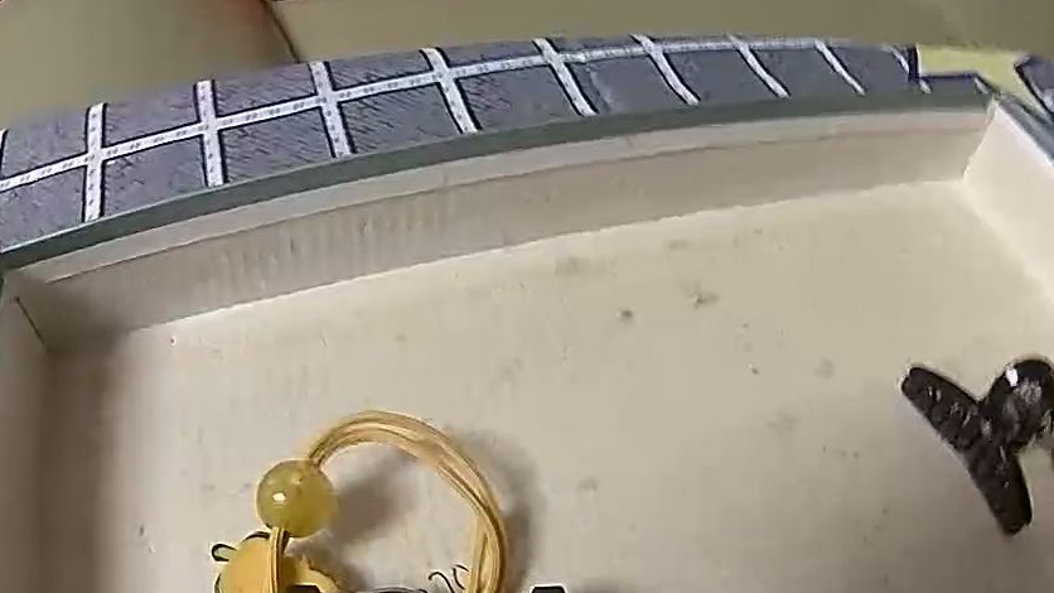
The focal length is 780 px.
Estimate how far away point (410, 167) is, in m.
0.167
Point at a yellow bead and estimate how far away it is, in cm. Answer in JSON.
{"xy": [295, 496], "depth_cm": 13.7}
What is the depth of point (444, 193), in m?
0.172
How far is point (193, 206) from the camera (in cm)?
16.2
